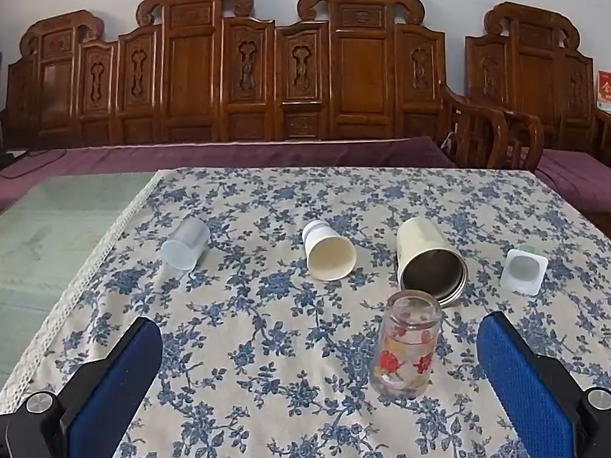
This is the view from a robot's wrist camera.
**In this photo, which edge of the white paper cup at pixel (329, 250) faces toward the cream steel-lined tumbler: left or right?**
right

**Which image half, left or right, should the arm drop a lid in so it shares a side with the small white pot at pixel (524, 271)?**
right

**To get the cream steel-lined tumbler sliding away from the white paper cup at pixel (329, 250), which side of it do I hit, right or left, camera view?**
left

